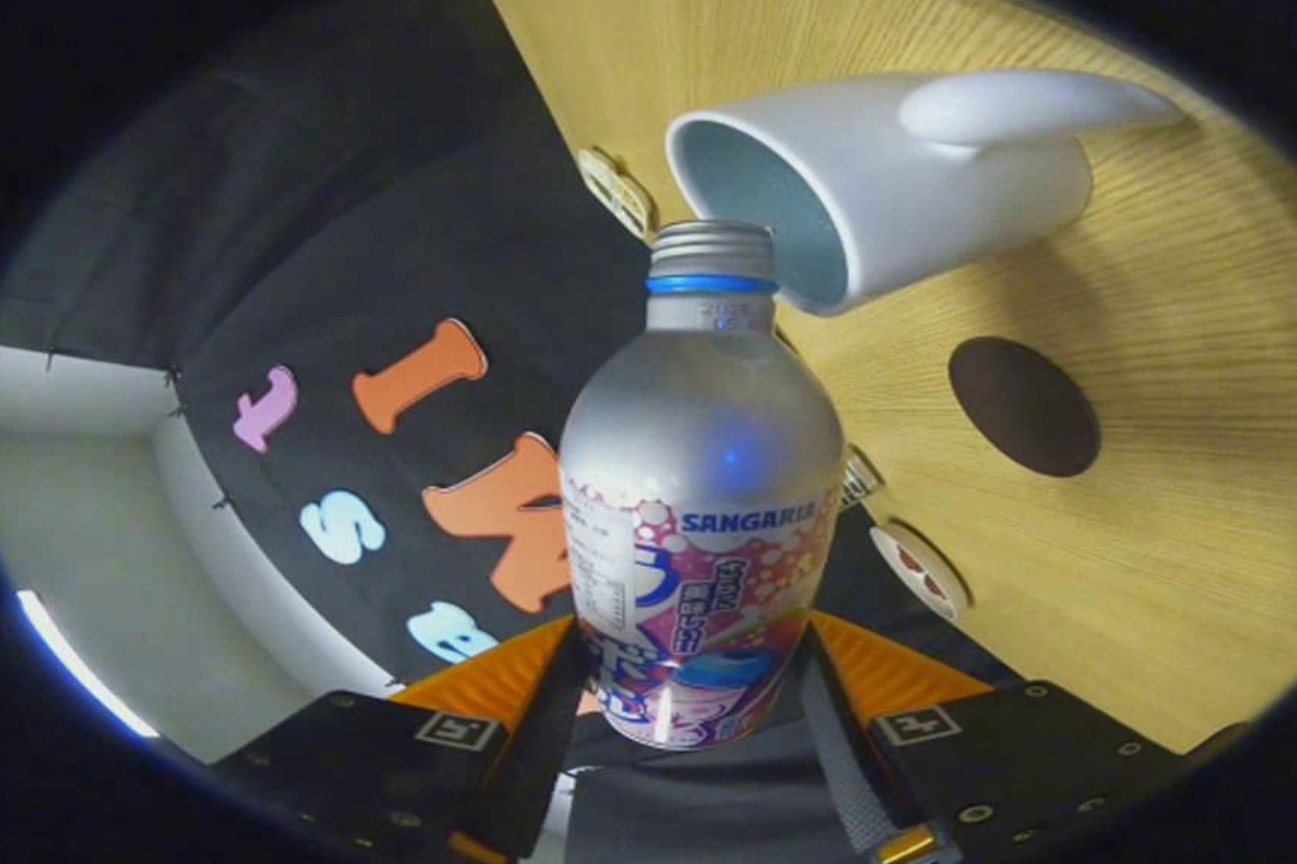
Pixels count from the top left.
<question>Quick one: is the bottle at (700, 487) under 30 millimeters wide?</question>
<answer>Nope.</answer>
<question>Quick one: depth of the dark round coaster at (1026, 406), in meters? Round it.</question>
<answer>About 0.20 meters.</answer>
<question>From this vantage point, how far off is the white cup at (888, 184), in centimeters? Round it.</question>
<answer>7 centimeters or so.</answer>
